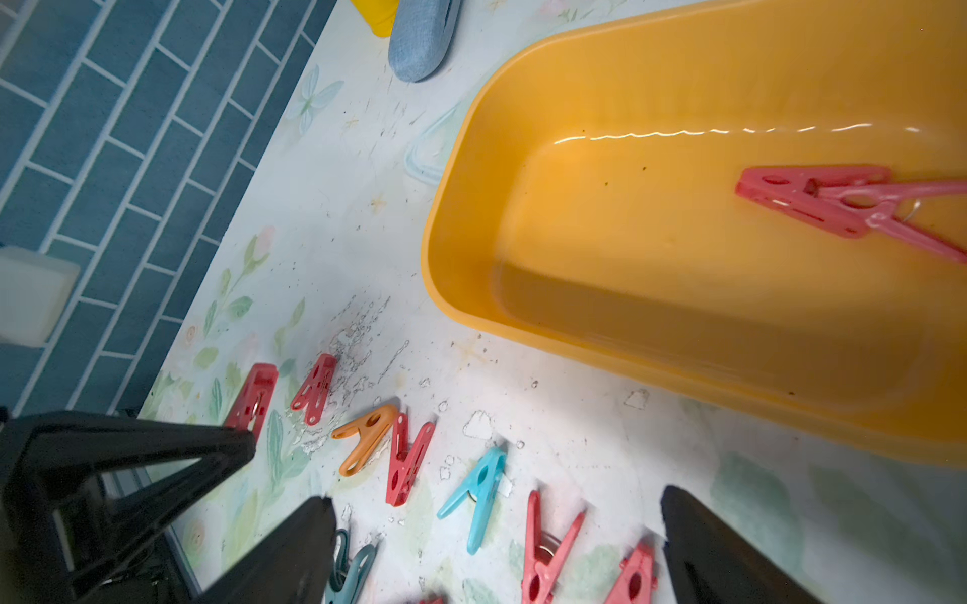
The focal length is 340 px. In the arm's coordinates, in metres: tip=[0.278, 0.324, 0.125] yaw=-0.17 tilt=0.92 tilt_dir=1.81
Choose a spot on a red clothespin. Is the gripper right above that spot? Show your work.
Red clothespin: at (542, 560)
Where the gripper would land: (584, 478)
Gap right in the picture ≈ -0.024 m
Gap up in the picture ≈ -0.038 m
Picture right, in the arm's axes = (cos(yaw), sin(yaw)) = (cos(-0.17), sin(-0.17)) = (0.986, -0.169)
Picture up, in the arm's axes = (-sin(yaw), cos(yaw)) = (0.169, 0.986)
Move = gap right · picture right + gap up · picture up = -0.024 · (0.986, -0.169) + (-0.038) · (0.169, 0.986) = (-0.030, -0.033) m
Target = tip + move = (0.278, 0.324) + (-0.030, -0.033) = (0.248, 0.291) m
Distance to move = √((-0.030)² + (-0.033)²) = 0.045 m
Lined up (within 0.02 m)? 0.045 ≥ 0.02, so no
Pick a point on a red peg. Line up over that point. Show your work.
Red peg: at (314, 391)
Where the gripper would land: (584, 478)
Gap right in the picture ≈ -0.225 m
Gap up in the picture ≈ 0.056 m
Picture right, in the arm's axes = (cos(yaw), sin(yaw)) = (cos(-0.17), sin(-0.17)) = (0.986, -0.169)
Picture up, in the arm's axes = (-sin(yaw), cos(yaw)) = (0.169, 0.986)
Move = gap right · picture right + gap up · picture up = -0.225 · (0.986, -0.169) + 0.056 · (0.169, 0.986) = (-0.212, 0.093) m
Target = tip + move = (0.278, 0.324) + (-0.212, 0.093) = (0.066, 0.417) m
Distance to move = √((-0.212)² + 0.093²) = 0.232 m
Lined up before the move (within 0.02 m)? 0.232 ≥ 0.02, so no
